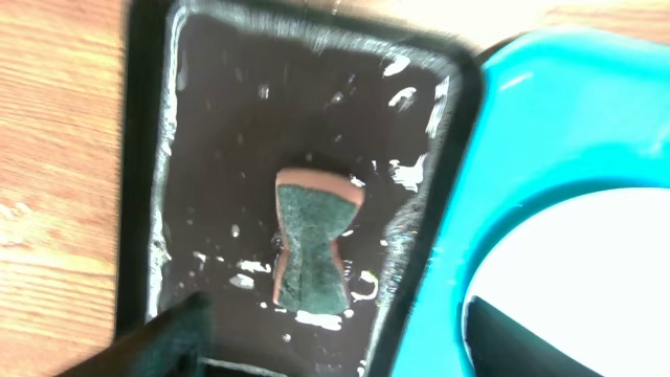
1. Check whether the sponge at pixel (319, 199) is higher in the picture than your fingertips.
Yes.
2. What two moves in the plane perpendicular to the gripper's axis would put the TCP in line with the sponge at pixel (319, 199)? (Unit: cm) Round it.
The in-plane displacement from the gripper axis to the sponge at pixel (319, 199) amounts to 1 cm left and 2 cm down.
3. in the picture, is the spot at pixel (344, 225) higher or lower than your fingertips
The spot at pixel (344, 225) is higher in the picture.
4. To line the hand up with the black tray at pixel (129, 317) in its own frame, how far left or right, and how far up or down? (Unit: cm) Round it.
It's 14 cm left and 11 cm down in the gripper's frame.
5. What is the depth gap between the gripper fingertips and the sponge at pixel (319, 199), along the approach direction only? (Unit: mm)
109 mm more.
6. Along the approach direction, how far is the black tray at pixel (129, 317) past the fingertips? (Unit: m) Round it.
Still 0.10 m.
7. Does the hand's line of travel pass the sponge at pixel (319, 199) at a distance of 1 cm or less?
no
